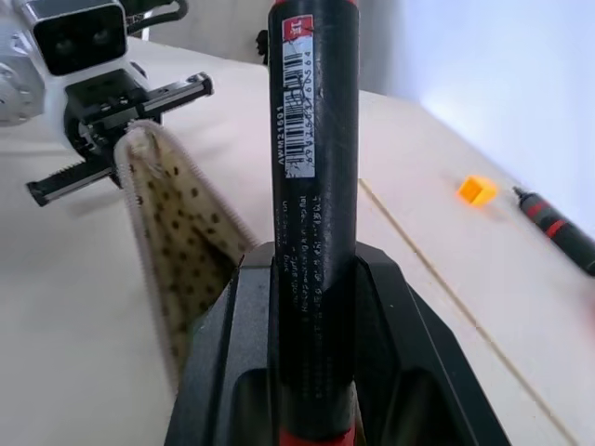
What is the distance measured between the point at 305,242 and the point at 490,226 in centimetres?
45.6

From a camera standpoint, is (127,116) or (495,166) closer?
(127,116)

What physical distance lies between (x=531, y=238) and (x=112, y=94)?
497mm

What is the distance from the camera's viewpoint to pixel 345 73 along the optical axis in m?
0.075

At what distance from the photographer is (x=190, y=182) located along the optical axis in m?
0.157

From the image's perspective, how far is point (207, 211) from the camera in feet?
0.529

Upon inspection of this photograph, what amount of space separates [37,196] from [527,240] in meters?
0.515

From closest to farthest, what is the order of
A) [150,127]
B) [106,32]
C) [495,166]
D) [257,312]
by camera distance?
[257,312]
[150,127]
[106,32]
[495,166]

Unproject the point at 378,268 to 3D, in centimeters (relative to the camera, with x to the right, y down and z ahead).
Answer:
(1.8, 0.9, 7.8)

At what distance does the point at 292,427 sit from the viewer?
0.087 meters

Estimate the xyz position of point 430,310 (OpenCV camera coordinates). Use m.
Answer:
(0.027, 0.017, 0.070)

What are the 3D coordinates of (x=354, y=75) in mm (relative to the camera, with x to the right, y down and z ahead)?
(13, -31, 78)

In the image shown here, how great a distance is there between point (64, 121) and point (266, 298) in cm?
22.1

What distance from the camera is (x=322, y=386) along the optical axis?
0.083m

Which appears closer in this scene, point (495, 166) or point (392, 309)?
point (392, 309)

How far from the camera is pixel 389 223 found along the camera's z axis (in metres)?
0.397

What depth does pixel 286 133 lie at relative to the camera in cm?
7.7

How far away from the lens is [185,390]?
0.184 ft

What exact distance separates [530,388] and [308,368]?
27.0 centimetres

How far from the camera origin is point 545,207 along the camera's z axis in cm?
52.2

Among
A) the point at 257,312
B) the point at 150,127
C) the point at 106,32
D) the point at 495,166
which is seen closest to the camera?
the point at 257,312

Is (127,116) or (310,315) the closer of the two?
(310,315)

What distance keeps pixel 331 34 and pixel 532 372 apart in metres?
0.316
